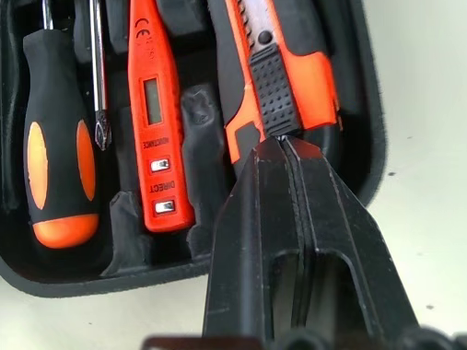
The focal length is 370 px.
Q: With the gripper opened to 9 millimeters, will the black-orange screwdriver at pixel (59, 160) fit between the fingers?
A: no
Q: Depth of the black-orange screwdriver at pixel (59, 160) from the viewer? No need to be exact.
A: That's 131 millimeters.
